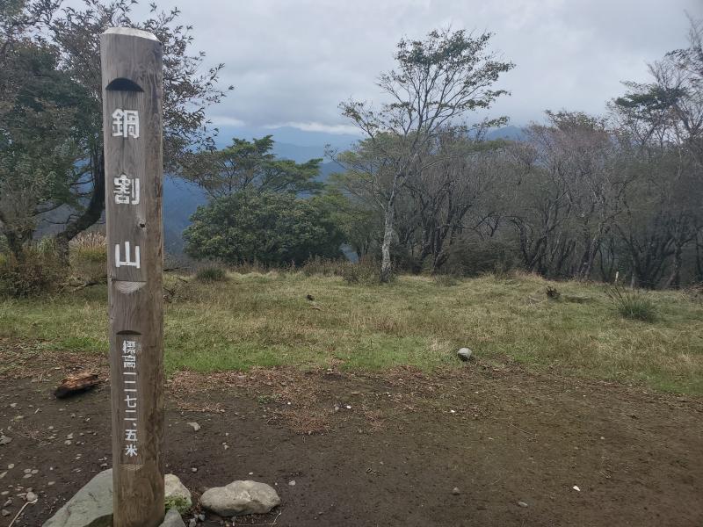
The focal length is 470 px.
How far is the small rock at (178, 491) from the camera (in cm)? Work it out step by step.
Edge pixels: (165, 474), (188, 511)
True size ≈ 24.9 cm
Apparent size = √((188 - 165)² + (511 - 474)²) = 44 px
Depth = focal length · true size / apparent size = 470 · 24.9 / 44 = 266.0 cm
